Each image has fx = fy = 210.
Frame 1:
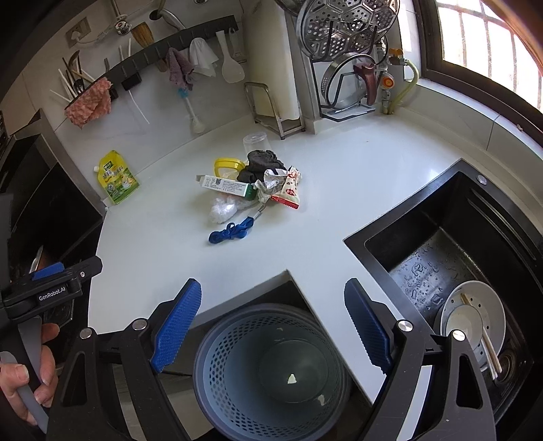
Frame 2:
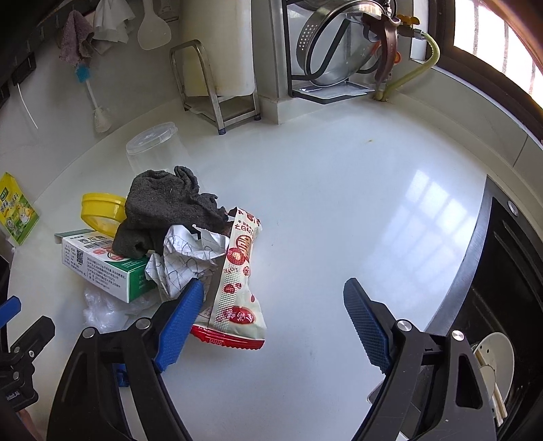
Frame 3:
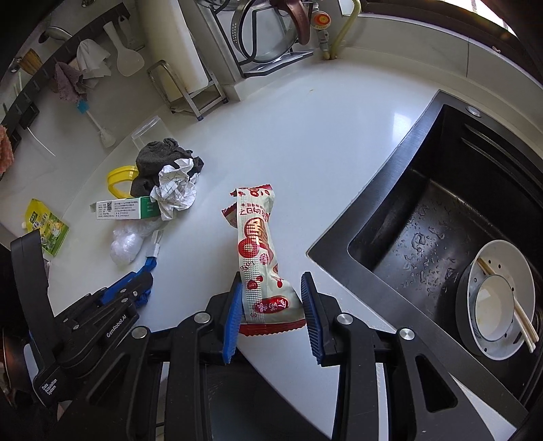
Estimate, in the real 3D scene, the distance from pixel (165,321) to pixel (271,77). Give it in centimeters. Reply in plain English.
The direct distance between pixel (165,321) and pixel (271,77) works out to 49.7 centimeters.

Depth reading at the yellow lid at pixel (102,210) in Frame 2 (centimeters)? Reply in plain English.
The depth of the yellow lid at pixel (102,210) in Frame 2 is 13.6 centimeters.

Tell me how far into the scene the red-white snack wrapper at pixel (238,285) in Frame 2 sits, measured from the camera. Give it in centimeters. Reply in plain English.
The distance from the camera to the red-white snack wrapper at pixel (238,285) in Frame 2 is 11.0 centimeters.

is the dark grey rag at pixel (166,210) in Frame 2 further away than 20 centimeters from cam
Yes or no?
No

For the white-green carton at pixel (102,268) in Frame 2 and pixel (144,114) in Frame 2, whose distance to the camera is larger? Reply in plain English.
From the camera's viewpoint, the farther of the white-green carton at pixel (102,268) in Frame 2 and pixel (144,114) in Frame 2 is pixel (144,114) in Frame 2.

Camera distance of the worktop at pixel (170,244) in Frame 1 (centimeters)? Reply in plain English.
The worktop at pixel (170,244) in Frame 1 has a depth from the camera of 39.8 centimeters.

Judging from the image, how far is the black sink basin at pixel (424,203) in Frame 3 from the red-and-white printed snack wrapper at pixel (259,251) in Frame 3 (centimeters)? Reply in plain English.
Taking depth into account, the black sink basin at pixel (424,203) in Frame 3 and the red-and-white printed snack wrapper at pixel (259,251) in Frame 3 are 41.2 centimeters apart.

